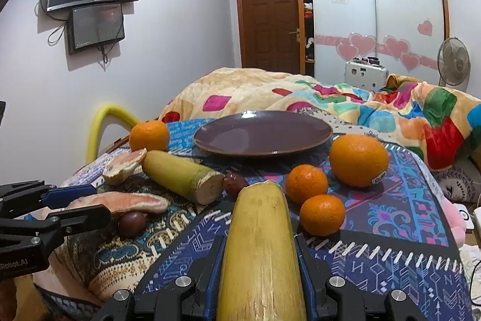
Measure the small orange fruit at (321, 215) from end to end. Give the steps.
True size ≈ 3.2 cm
Edges: (299, 215), (345, 215)
Size in the image = 345 − 299 = 46 px
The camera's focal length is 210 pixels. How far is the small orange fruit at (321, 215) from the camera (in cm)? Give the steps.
Depth = focal length × true size / size in the image = 210 × 3.2 / 46 = 14.6 cm
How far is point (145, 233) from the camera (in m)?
0.152
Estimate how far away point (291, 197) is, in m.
0.173
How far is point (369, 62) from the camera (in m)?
1.339
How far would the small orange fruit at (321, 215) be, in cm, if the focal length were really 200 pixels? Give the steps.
Depth = focal length × true size / size in the image = 200 × 3.2 / 46 = 13.9 cm
